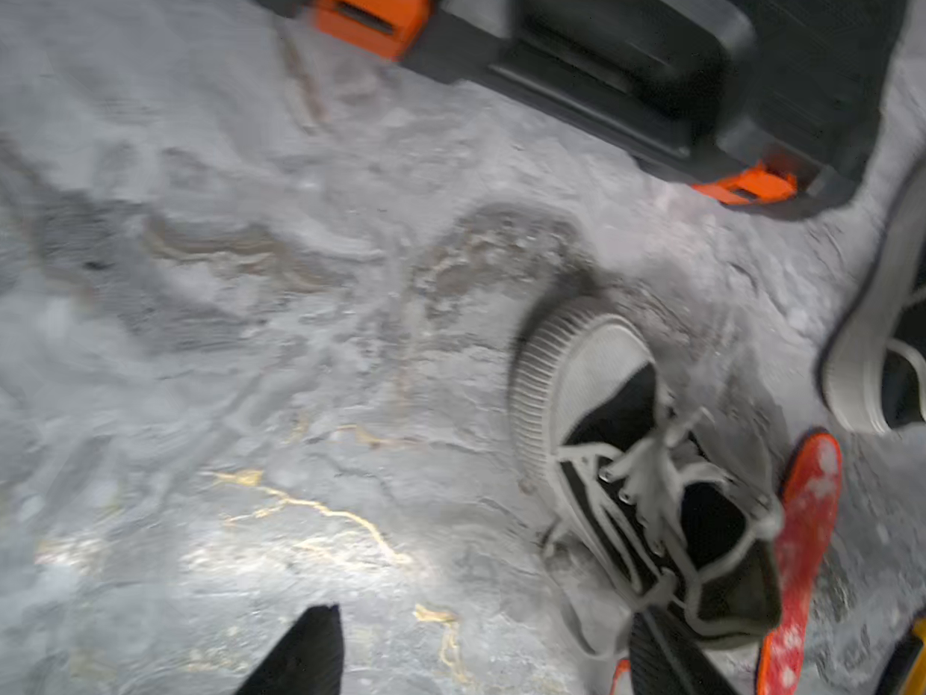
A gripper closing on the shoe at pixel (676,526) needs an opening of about 8.5 centimetres.
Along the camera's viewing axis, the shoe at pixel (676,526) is 25.5 centimetres out.
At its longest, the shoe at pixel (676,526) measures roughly 22.7 centimetres.
